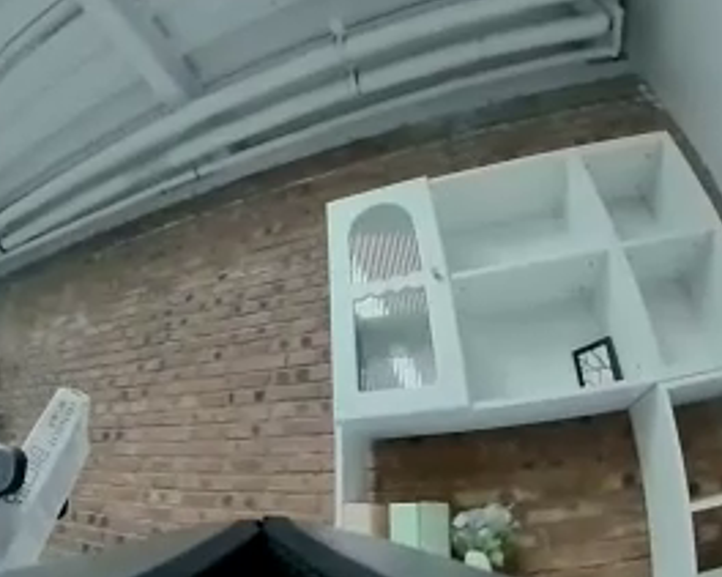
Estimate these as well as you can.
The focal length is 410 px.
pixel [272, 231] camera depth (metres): 1.70
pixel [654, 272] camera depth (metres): 1.06
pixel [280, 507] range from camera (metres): 1.15
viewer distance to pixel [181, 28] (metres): 1.58
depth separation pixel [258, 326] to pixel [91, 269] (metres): 0.48
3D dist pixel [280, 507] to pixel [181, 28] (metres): 1.97
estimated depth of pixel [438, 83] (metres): 1.62
